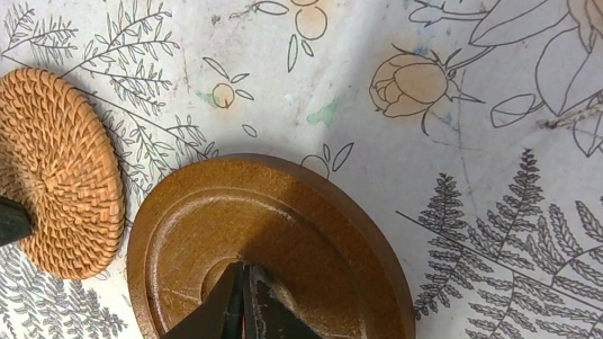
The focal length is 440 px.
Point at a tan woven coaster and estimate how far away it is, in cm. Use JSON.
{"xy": [48, 157], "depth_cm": 19.0}
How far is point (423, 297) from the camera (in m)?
0.126
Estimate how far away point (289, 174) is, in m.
0.127
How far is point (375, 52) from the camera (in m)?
0.114
